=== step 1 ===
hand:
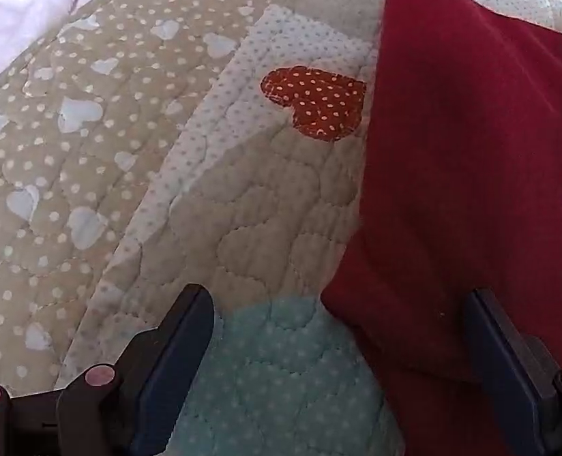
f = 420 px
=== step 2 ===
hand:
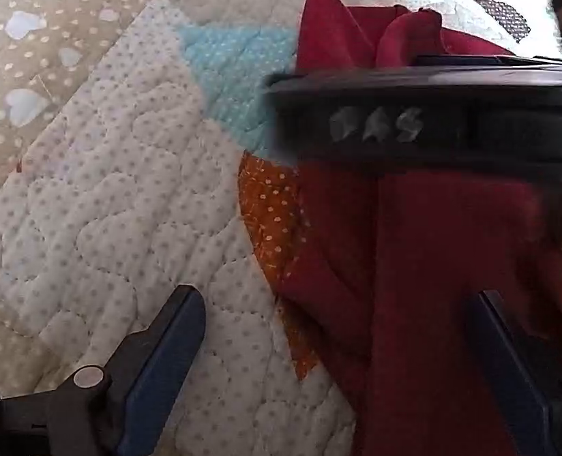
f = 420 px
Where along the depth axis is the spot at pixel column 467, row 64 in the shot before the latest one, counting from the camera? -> 14.3cm
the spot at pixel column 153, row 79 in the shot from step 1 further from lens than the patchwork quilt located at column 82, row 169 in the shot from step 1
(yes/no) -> yes
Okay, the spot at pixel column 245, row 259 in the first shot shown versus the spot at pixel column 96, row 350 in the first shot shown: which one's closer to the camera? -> the spot at pixel column 96, row 350 in the first shot shown
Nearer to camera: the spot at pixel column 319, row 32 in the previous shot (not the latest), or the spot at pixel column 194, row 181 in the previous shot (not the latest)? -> the spot at pixel column 194, row 181 in the previous shot (not the latest)
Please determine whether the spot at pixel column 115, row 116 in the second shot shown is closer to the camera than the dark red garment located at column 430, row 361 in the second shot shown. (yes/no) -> no
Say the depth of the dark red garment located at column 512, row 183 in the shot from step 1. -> 13.2cm
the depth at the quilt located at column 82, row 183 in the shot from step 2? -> 12.1cm
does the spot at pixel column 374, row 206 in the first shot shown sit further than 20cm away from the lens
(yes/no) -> no
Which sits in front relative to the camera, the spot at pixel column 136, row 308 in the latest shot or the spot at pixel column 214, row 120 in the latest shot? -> the spot at pixel column 136, row 308 in the latest shot
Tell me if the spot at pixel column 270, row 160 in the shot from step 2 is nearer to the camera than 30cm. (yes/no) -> yes
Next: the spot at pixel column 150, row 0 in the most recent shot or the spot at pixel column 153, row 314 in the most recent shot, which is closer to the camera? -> the spot at pixel column 153, row 314 in the most recent shot
